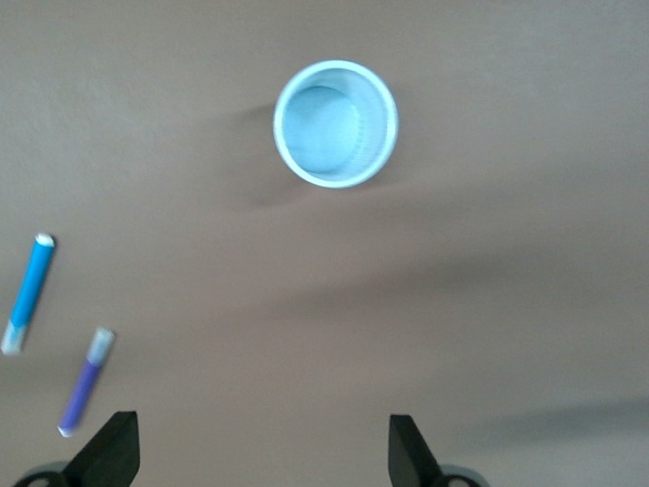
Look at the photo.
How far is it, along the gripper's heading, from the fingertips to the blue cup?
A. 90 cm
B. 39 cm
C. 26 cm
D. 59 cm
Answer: C
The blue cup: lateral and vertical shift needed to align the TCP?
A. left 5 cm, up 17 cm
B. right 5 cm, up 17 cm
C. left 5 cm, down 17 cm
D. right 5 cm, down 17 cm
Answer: B
